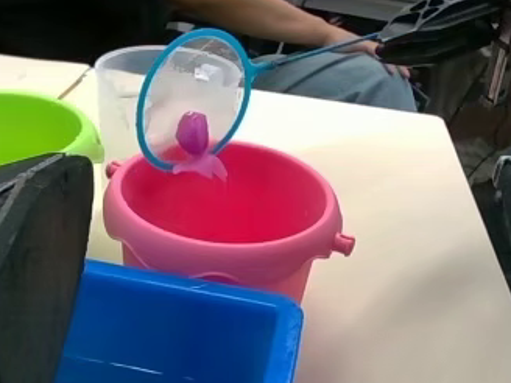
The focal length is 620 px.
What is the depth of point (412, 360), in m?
0.34
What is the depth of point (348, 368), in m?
0.33
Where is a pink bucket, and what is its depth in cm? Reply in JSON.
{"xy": [285, 203], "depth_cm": 34.1}
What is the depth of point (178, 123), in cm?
31.7
